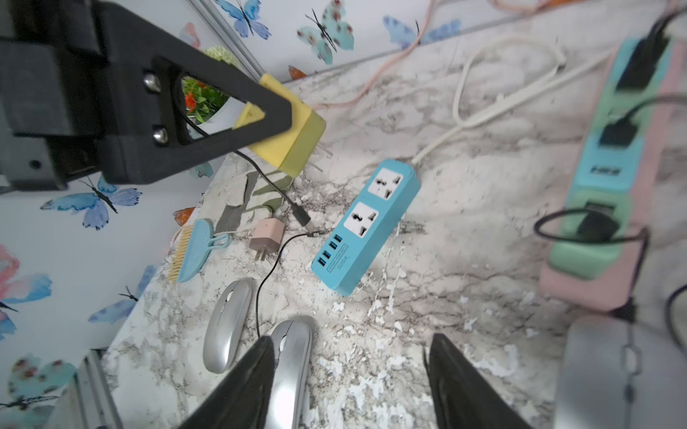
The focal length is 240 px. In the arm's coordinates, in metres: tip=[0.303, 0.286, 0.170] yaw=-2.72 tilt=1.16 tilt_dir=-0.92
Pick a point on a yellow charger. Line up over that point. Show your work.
Yellow charger: at (293, 141)
Where the gripper would land: (428, 380)
Error right in the picture ≈ -0.023 m
Error up in the picture ≈ 0.103 m
Picture right, in the arm's axes = (cos(yaw), sin(yaw)) = (cos(-2.72), sin(-2.72)) = (-0.912, -0.409)
Picture up, in the arm's axes = (-sin(yaw), cos(yaw)) = (0.409, -0.912)
Move = error right · picture right + error up · picture up = -0.023 · (-0.912, -0.409) + 0.103 · (0.409, -0.912) = (0.063, -0.085) m
Goal = tip + move = (0.303, 0.286) + (0.063, -0.085) = (0.366, 0.201) m
Distance to move = √(0.063² + (-0.085)²) = 0.106 m
Already lined up (within 0.02 m)? 0.106 ≥ 0.02, so no
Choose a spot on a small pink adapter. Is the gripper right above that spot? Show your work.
Small pink adapter: at (266, 236)
Where the gripper would land: (428, 380)
Error right in the picture ≈ -0.196 m
Error up in the picture ≈ 0.169 m
Picture right, in the arm's axes = (cos(yaw), sin(yaw)) = (cos(-2.72), sin(-2.72)) = (-0.912, -0.409)
Picture up, in the arm's axes = (-sin(yaw), cos(yaw)) = (0.409, -0.912)
Move = error right · picture right + error up · picture up = -0.196 · (-0.912, -0.409) + 0.169 · (0.409, -0.912) = (0.248, -0.074) m
Goal = tip + move = (0.303, 0.286) + (0.248, -0.074) = (0.551, 0.212) m
Distance to move = √(0.248² + (-0.074)²) = 0.259 m
Lined up (within 0.02 m)? 0.259 ≥ 0.02, so no
